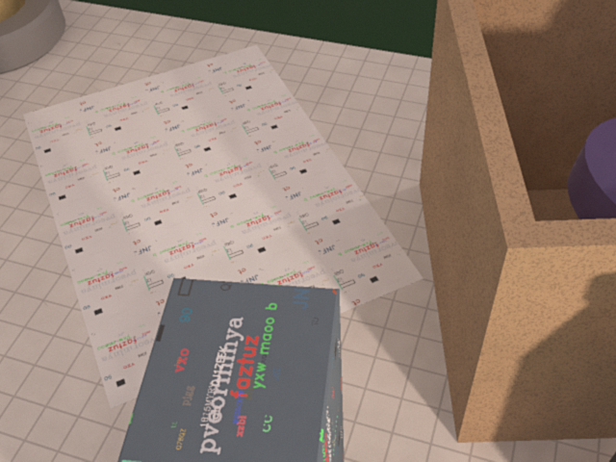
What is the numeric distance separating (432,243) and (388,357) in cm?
8.3

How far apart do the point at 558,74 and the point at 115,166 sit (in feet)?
1.08

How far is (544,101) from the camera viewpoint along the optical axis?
1.458 ft

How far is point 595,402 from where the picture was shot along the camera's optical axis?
1.161 feet

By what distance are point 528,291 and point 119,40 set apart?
0.50m

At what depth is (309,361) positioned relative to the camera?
0.22 metres

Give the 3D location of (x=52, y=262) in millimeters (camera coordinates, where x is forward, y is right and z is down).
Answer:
(488, -175, 21)

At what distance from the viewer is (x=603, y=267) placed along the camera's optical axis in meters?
0.27

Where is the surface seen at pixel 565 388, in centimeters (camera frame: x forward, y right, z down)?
(34.2, 12.6, 7.7)

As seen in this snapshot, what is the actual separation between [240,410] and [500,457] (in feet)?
0.73

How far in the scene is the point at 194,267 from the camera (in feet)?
1.57

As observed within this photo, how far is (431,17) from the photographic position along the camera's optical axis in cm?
86.2

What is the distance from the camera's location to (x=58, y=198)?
0.53 m

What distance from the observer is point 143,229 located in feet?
1.65

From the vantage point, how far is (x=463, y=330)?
35.8 centimetres

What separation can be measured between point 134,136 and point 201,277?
16.0 centimetres

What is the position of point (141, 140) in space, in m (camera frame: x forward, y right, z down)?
(0.566, -0.132, -0.073)
